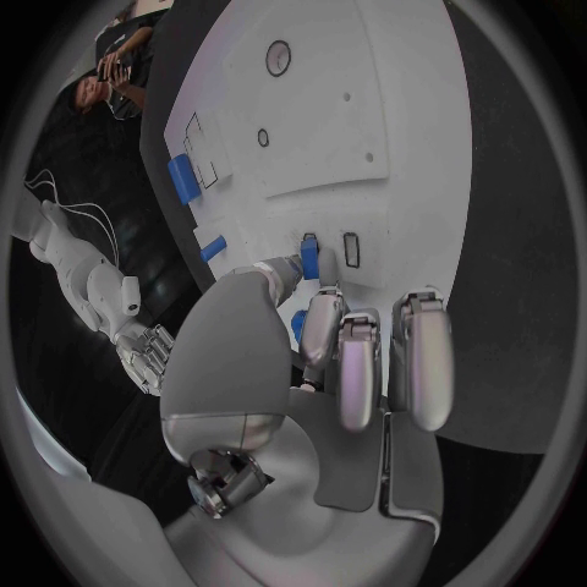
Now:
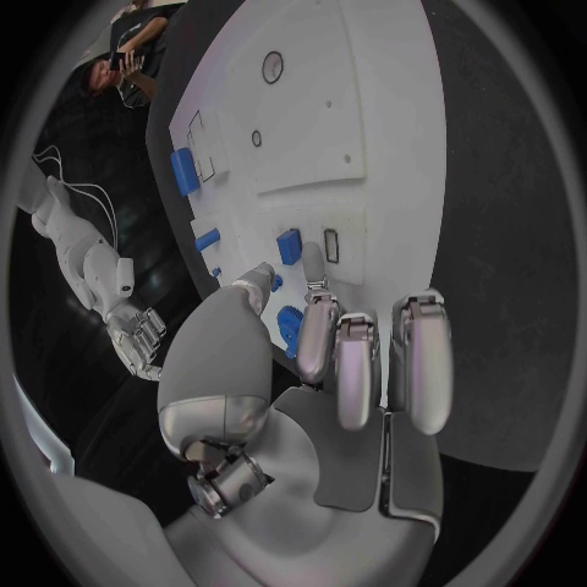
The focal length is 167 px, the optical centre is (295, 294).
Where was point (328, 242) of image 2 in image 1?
[347, 246]
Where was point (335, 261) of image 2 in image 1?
[355, 265]
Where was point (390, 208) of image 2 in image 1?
[414, 209]
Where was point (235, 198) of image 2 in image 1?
[241, 203]
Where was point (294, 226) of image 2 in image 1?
[309, 231]
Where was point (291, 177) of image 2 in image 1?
[305, 179]
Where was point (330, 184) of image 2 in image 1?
[348, 184]
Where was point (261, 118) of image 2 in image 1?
[267, 114]
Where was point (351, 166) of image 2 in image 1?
[374, 166]
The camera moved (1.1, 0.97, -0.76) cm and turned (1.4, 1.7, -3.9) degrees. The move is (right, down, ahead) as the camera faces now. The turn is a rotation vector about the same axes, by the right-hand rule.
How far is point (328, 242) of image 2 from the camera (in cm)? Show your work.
Match in image 1: (347, 246)
Lens distortion: too large to triangulate
Depth by eye ~ 12.3 cm
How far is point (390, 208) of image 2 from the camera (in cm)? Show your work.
Match in image 1: (414, 209)
Lens distortion: too large to triangulate
Depth by eye ~ 9.1 cm
